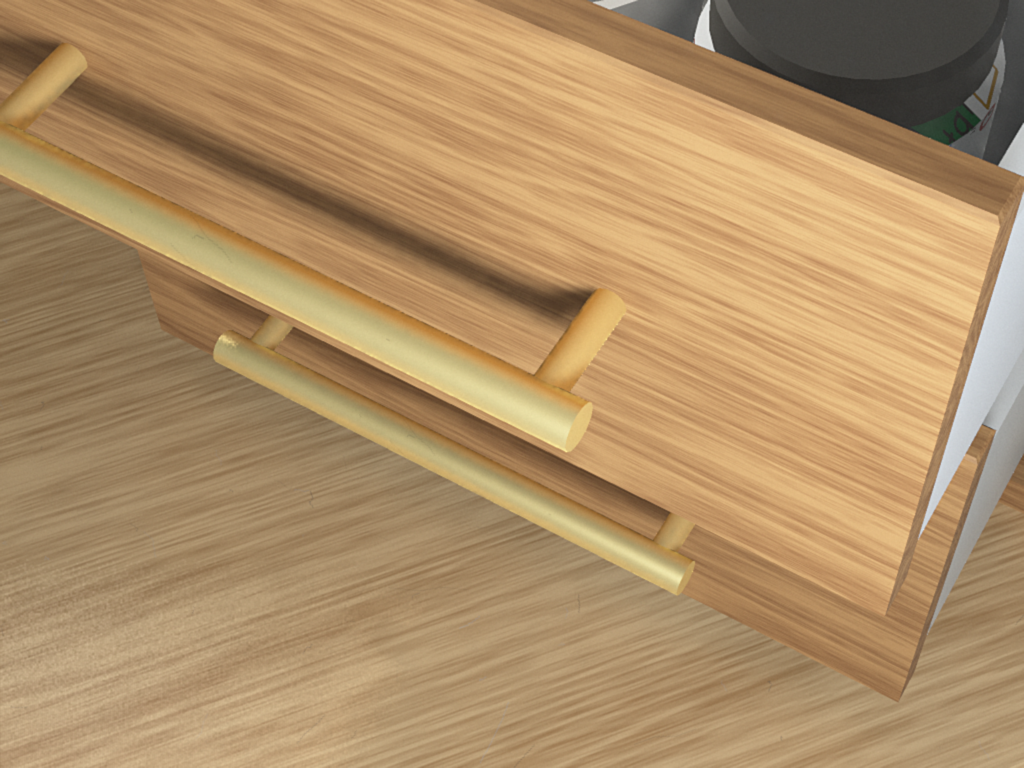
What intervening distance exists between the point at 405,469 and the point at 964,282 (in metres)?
0.357

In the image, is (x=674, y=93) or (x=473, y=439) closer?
(x=674, y=93)

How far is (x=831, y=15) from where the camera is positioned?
1.233ft

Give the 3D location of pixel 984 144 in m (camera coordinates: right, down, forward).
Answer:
(0.100, -0.051, 0.401)

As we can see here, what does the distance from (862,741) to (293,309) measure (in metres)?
0.291

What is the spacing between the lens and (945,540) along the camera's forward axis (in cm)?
50.6

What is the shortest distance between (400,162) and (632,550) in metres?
0.178

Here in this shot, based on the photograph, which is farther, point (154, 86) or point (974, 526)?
point (974, 526)

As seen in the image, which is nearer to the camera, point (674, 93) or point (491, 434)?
point (674, 93)

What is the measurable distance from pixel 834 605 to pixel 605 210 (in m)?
0.233

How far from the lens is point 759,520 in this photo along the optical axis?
16.73 inches

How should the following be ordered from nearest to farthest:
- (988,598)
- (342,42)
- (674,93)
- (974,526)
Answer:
(674,93)
(342,42)
(974,526)
(988,598)

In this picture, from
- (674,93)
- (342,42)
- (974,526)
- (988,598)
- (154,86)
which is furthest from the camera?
(988,598)

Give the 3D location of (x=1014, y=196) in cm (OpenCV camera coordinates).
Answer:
(8.4, -3.1, 31.6)

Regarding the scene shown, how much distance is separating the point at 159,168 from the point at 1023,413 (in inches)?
10.54

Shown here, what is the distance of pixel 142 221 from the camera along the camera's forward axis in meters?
0.402

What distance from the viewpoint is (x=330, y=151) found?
40.7 centimetres

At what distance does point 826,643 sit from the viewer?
0.584 metres

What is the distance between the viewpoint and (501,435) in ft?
1.961

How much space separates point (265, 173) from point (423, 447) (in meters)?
0.148

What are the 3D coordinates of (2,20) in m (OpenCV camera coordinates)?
(-0.119, -0.085, 0.441)

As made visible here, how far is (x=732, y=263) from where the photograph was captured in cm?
35.9

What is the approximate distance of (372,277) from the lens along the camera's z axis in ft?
1.435
